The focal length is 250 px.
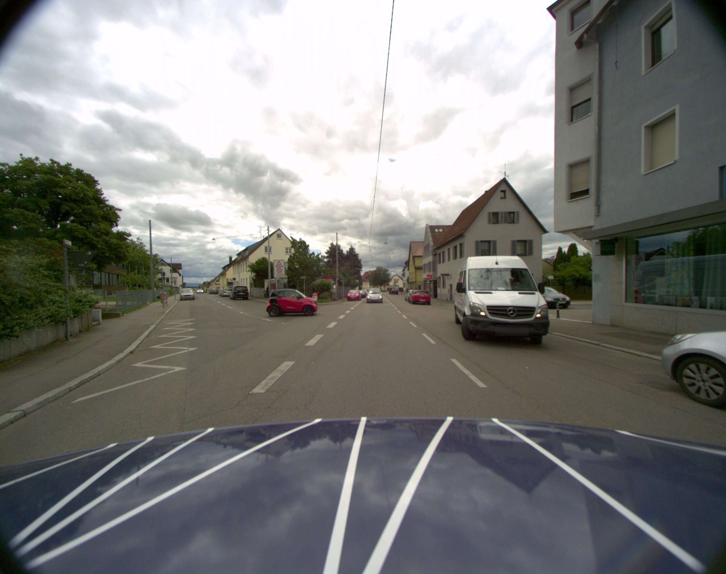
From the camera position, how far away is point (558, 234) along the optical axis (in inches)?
425

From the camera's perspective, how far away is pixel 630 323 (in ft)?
27.5

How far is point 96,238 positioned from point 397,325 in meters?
22.1

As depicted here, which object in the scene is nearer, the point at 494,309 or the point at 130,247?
the point at 494,309

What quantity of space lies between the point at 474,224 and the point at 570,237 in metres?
14.1

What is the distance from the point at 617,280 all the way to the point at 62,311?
1739 centimetres

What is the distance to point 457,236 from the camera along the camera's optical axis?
2495 centimetres

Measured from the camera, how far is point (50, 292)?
6.08m

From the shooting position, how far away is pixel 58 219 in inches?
726

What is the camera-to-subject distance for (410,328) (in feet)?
33.4

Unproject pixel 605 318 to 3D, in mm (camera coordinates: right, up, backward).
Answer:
(8864, -1055, -9386)

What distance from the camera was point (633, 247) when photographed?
8.57 meters

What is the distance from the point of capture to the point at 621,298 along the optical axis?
8.73 metres

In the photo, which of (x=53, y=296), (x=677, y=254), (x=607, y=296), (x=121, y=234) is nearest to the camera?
(x=53, y=296)

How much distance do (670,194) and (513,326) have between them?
20.9 feet

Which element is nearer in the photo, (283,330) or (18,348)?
(18,348)

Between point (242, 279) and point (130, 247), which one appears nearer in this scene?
point (130, 247)

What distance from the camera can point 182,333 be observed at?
405 inches

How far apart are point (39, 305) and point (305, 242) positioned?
2291 centimetres

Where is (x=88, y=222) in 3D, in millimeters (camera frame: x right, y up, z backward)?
(-22205, 5412, -20498)

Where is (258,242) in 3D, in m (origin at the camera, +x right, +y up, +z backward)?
(-20.34, 9.12, -48.93)

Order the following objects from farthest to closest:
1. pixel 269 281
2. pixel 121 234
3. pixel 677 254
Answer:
1. pixel 269 281
2. pixel 121 234
3. pixel 677 254

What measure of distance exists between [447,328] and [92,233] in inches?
960
